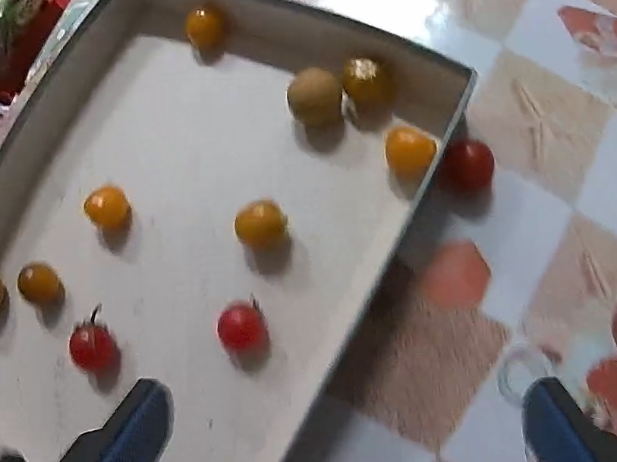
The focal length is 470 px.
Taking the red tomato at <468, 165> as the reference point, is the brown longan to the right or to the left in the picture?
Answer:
left
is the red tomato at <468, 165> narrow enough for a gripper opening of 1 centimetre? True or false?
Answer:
false
